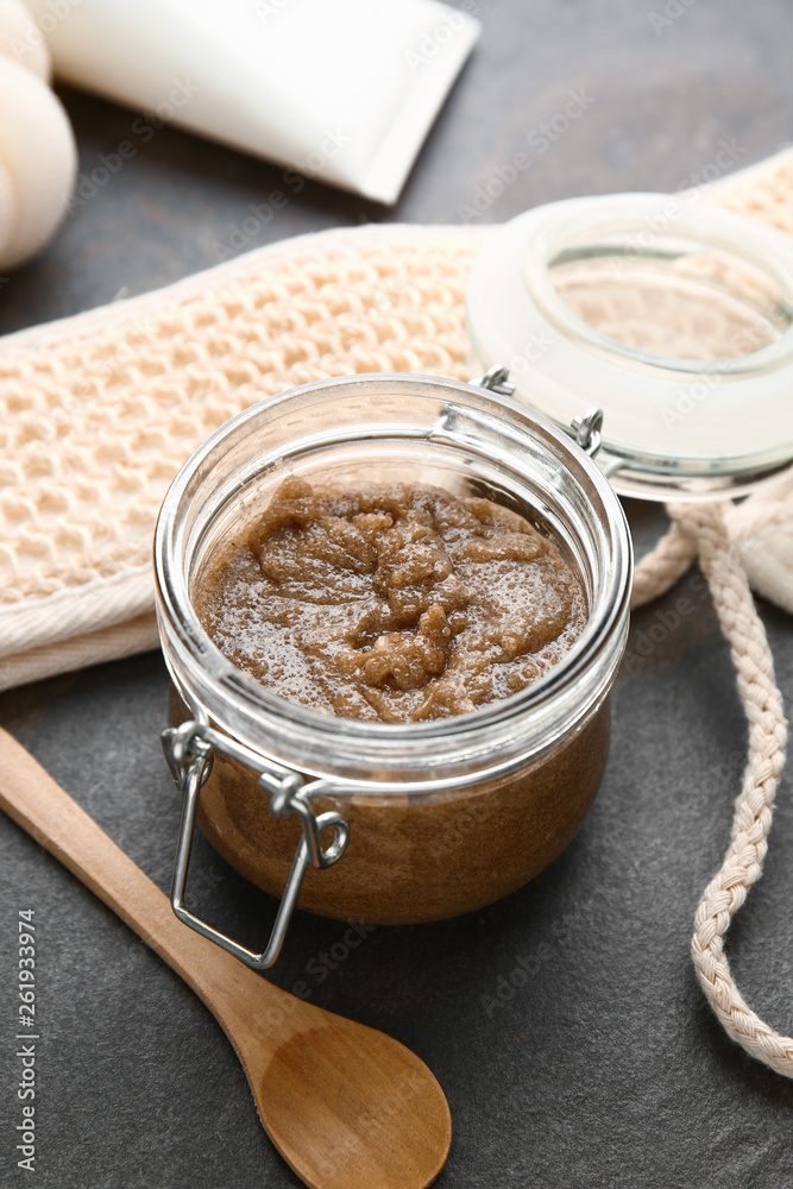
Compared to 6 cm, is the glass jar at pixel x=359, y=769 wider? (Y/N)
Y
Is the breadth of the glass rim at pixel x=351, y=727 smaller than 5 cm? (Y/N)
N
Give the 3D distance separating the glass rim at pixel x=351, y=727 and the metal clasp wire at pixel x=283, y=801. [cm] Number only.
1.9
Judging by the image, how wide do you think the metal clasp wire at pixel x=283, y=801 is in cm? Number only.
3.1
